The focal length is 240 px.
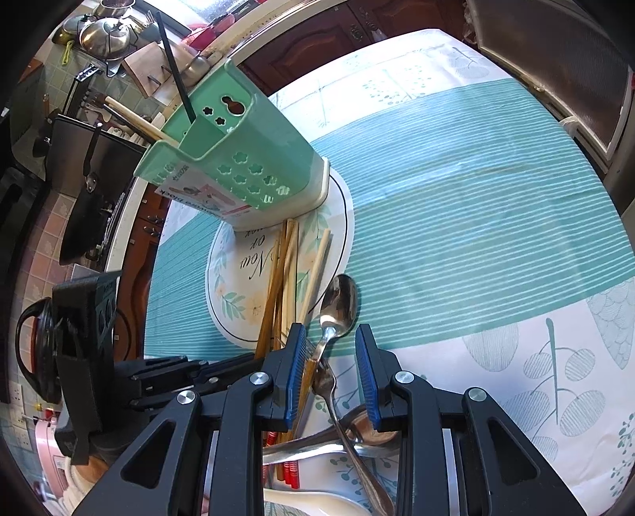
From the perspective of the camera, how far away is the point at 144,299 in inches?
21.70

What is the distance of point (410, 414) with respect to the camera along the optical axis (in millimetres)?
65

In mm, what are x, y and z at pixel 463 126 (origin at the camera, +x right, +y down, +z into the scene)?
(141, -148, 188)

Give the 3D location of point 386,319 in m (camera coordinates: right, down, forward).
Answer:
(0.046, 0.036, 0.178)

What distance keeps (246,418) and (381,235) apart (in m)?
0.174

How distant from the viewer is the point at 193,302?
0.333 metres

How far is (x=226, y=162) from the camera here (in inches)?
7.23

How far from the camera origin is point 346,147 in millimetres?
259

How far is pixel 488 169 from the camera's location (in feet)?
0.540

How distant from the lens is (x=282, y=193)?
23.0 centimetres

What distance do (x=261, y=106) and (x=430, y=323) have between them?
216 mm

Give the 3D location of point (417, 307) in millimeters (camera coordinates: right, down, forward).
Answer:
(67, 26, 169)

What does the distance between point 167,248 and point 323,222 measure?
0.430 m

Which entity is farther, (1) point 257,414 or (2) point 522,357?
(2) point 522,357

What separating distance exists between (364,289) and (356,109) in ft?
0.814

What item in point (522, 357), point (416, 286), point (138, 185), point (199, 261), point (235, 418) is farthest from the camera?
point (138, 185)

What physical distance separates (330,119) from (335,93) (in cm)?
7.8

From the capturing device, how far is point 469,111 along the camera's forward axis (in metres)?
0.188

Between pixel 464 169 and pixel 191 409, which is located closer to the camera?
pixel 191 409

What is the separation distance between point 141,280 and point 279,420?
71.5 cm

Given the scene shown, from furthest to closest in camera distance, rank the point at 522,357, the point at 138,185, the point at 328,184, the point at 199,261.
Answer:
1. the point at 138,185
2. the point at 199,261
3. the point at 328,184
4. the point at 522,357

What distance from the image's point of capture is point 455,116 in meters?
0.196
